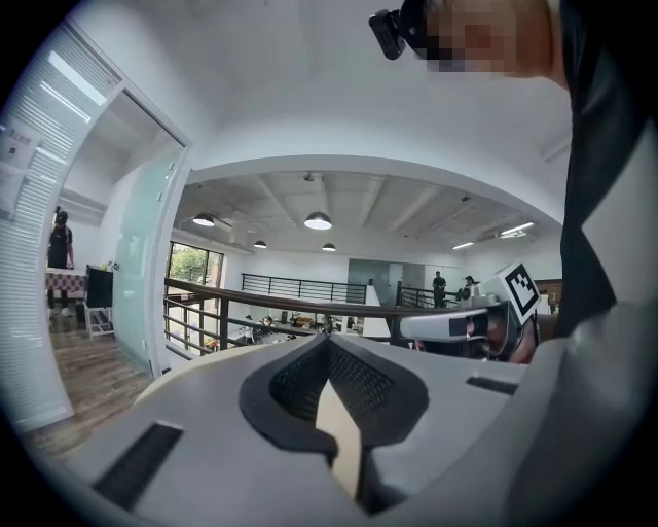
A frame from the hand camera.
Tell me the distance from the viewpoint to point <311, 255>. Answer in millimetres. 6381 millimetres
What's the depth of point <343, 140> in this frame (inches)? 42.5 inches
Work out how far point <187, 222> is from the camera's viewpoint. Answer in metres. 3.003 metres
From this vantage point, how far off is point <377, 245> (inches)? 249.9 inches
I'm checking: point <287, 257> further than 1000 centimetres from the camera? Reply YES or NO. NO
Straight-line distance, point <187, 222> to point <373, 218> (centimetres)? 580.3 centimetres
